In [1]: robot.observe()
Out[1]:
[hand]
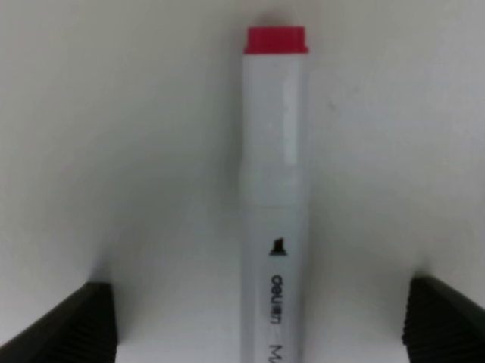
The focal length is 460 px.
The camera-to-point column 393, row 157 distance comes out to 109 mm.
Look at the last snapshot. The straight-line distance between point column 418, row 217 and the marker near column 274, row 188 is 40 mm.
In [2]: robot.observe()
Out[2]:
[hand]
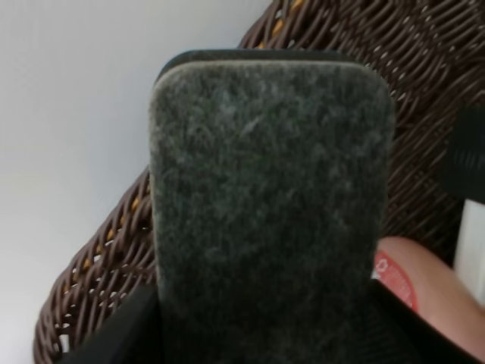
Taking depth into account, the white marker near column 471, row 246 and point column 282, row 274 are 118 mm apart.
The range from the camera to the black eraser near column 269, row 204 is 102 mm.
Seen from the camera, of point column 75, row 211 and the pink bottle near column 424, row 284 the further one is point column 75, row 211.
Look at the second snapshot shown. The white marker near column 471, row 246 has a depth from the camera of 191 mm.
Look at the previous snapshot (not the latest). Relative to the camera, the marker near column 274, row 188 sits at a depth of 98 mm.
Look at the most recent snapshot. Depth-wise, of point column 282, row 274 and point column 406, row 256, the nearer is point column 282, row 274.
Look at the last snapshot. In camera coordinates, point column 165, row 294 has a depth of 110 mm.
